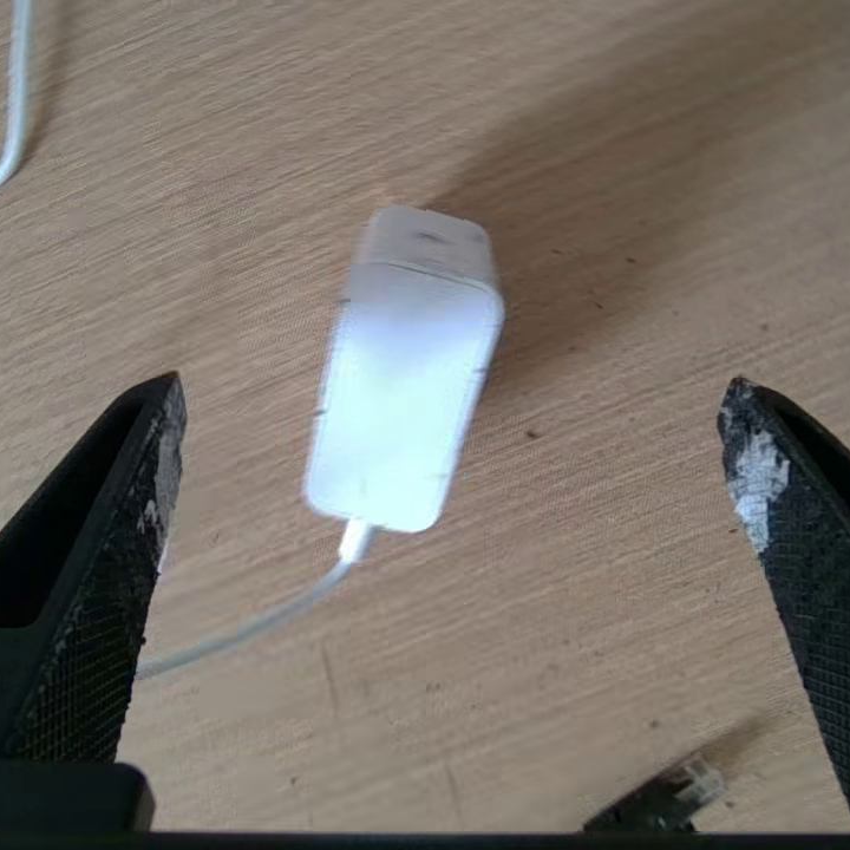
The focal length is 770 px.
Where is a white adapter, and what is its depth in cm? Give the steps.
Location: (422, 305)
Edge pixels: (330, 350), (480, 390)
Size in pixels = √((480 - 330)² + (390 - 350)²) = 155 px
Physical size ≈ 2.8 cm
Distance = focal length · physical size / size in pixels = 770 · 2.8 / 155 = 13.9 cm
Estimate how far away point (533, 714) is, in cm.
22.2
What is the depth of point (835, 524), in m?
0.091
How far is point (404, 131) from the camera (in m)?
0.182
